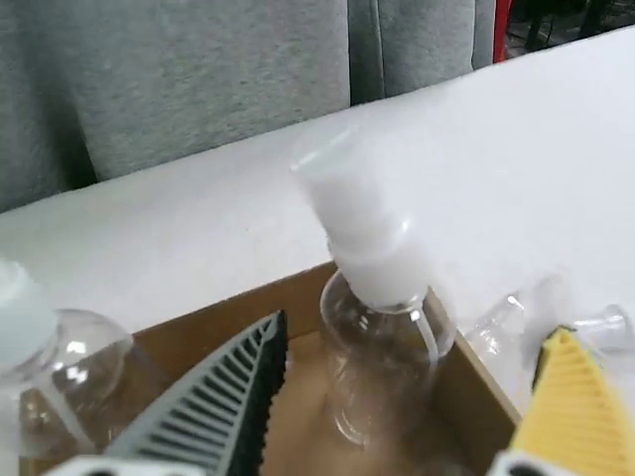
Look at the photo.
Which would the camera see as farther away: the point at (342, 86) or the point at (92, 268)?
point at (342, 86)
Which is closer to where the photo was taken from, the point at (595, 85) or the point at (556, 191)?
point at (556, 191)
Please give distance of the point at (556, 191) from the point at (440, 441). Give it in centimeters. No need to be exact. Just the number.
20
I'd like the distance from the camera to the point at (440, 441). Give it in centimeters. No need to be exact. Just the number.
21
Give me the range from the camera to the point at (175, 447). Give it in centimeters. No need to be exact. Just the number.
8
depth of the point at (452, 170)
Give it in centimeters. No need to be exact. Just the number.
34
